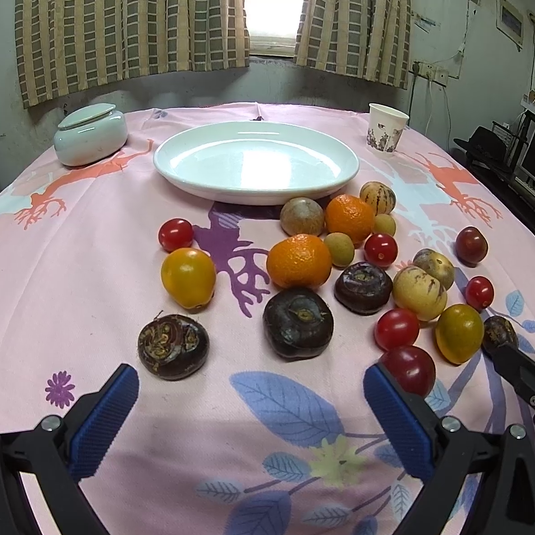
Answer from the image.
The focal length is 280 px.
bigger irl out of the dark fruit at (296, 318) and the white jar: the white jar
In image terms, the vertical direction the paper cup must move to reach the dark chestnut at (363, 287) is down.
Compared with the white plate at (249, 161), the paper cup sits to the right in the photo.
